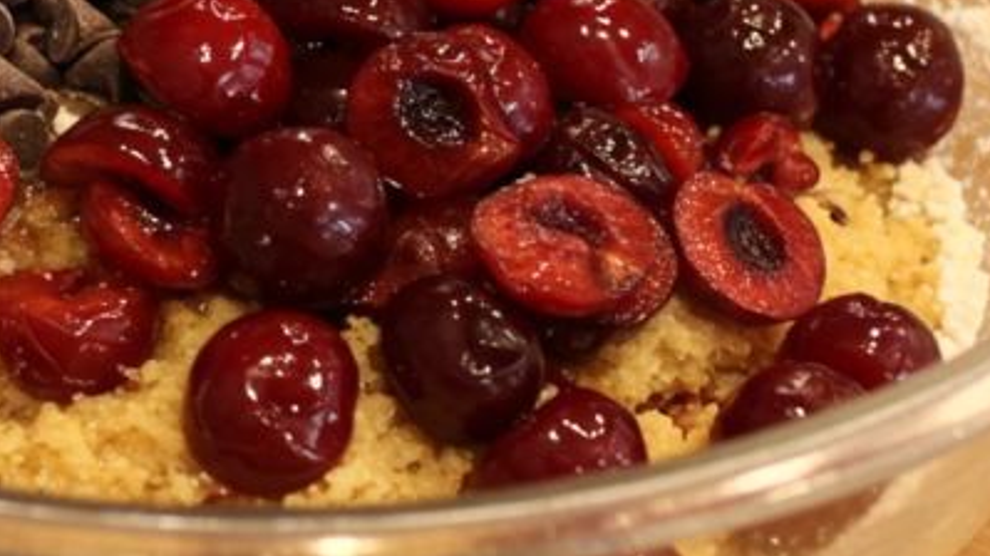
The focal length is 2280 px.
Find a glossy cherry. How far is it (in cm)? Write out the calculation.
Position in the image: (269, 403)
Edges: (227, 487), (316, 316)
Size in pixels = sqrt((316 - 227)**2 + (487 - 316)**2) = 193 px
True size ~ 2.1 cm
Depth = focal length * true size / size in pixels = 2280 * 2.1 / 193 = 24.8 cm
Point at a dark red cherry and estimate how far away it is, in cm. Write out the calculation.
Position in the image: (301, 214)
Edges: (284, 130), (321, 306)
Size in pixels = sqrt((321 - 284)**2 + (306 - 130)**2) = 180 px
True size ~ 2.1 cm
Depth = focal length * true size / size in pixels = 2280 * 2.1 / 180 = 26.6 cm
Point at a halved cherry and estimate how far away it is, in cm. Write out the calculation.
Position in the image: (566, 244)
Edges: (475, 234), (666, 256)
Size in pixels = sqrt((666 - 475)**2 + (256 - 234)**2) = 192 px
True size ~ 2.2 cm
Depth = focal length * true size / size in pixels = 2280 * 2.2 / 192 = 26.1 cm
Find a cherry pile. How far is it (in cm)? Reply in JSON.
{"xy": [450, 140], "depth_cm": 26.9}
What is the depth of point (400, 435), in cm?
25.6
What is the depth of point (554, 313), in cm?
25.6
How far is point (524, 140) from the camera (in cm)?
27.2
